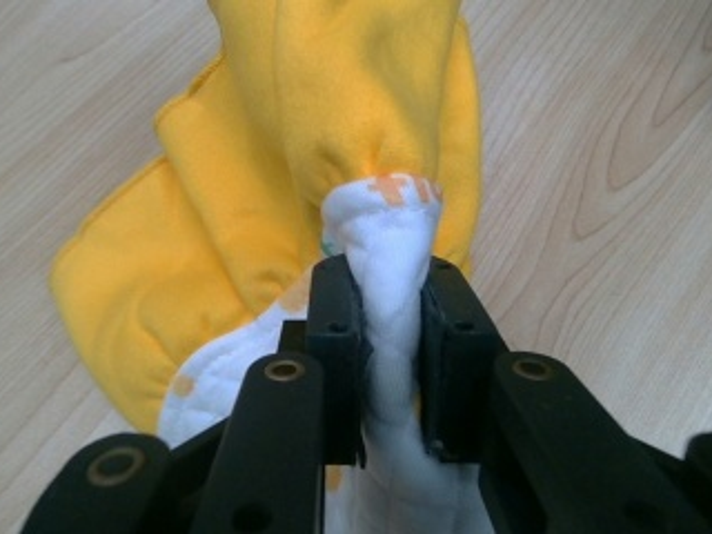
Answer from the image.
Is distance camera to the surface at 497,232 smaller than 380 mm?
Yep.

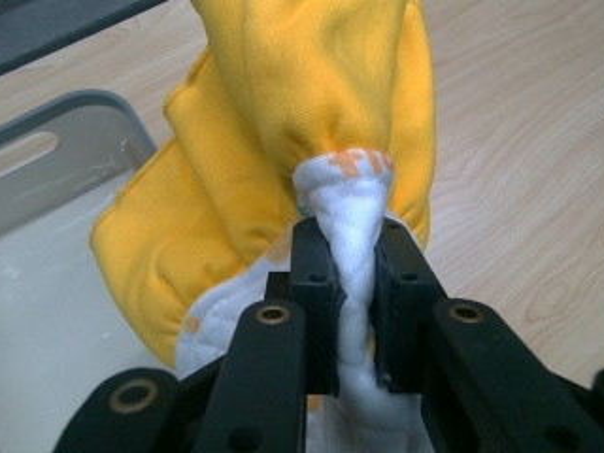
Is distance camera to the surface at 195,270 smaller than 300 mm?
Yep.

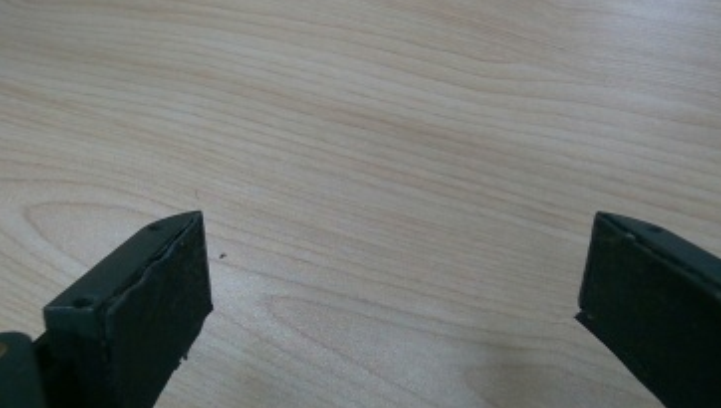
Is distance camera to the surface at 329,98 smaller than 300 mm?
Yep.

